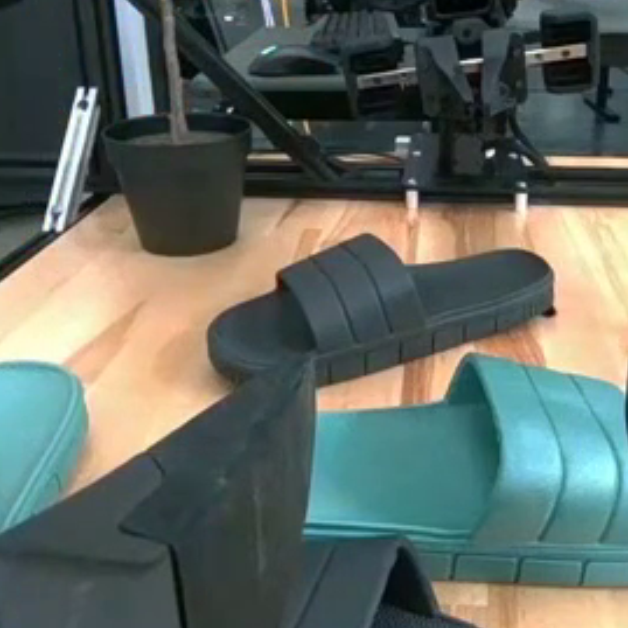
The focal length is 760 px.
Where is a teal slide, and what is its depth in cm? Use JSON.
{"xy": [526, 484], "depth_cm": 28.7}
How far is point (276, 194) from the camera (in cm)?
77.5
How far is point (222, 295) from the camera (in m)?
0.561
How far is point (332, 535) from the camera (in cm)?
29.2
